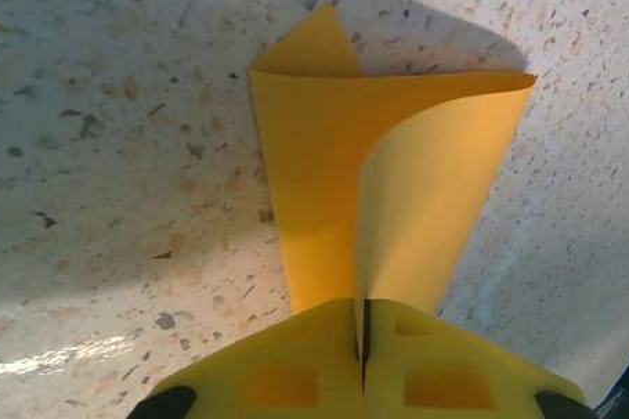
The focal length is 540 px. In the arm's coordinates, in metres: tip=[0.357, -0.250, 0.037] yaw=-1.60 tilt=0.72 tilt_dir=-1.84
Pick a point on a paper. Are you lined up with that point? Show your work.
Paper: at (385, 187)
Spot straight below the gripper: (287, 248)
Gap right in the picture ≈ 0.023 m
Gap up in the picture ≈ 0.006 m
Picture right, in the arm's axes = (cos(yaw), sin(yaw)) = (cos(-1.60), sin(-1.60)) = (-0.029, -1.000)
Picture up, in the arm's axes = (-sin(yaw), cos(yaw)) = (1.000, -0.029)
Move = gap right × picture right + gap up × picture up = 0.023 × (-0.029, -1.000) + 0.006 × (1.000, -0.029) = (0.005, -0.023) m
Goal = tip + move = (0.357, -0.250) + (0.005, -0.023) = (0.362, -0.273) m
Distance to move = √(0.005² + (-0.023)²) = 0.024 m
Lined up (within 0.02 m)? 0.024 ≥ 0.02, so no
